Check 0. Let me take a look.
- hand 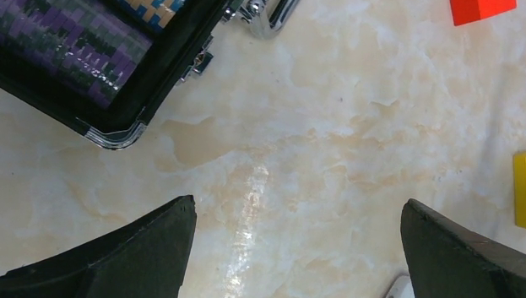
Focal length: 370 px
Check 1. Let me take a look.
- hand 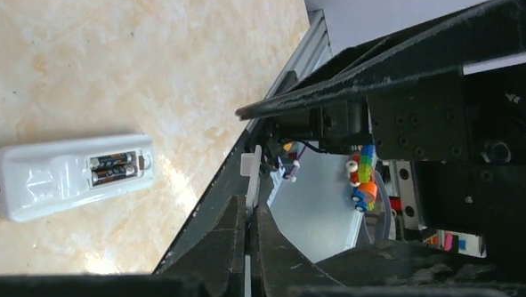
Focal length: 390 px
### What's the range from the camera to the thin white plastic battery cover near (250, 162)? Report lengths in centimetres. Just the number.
17.3

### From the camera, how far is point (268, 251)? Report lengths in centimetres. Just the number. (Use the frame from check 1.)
9.0

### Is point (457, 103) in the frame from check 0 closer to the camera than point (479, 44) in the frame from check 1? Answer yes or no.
No.

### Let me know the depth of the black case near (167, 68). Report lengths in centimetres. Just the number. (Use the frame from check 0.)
17.6

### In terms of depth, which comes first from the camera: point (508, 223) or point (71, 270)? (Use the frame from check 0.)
point (71, 270)

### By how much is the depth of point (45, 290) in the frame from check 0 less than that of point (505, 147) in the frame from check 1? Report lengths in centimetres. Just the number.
10.1

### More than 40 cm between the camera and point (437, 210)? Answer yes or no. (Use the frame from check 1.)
No.

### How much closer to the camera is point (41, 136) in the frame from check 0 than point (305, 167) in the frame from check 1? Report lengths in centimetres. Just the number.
52.0

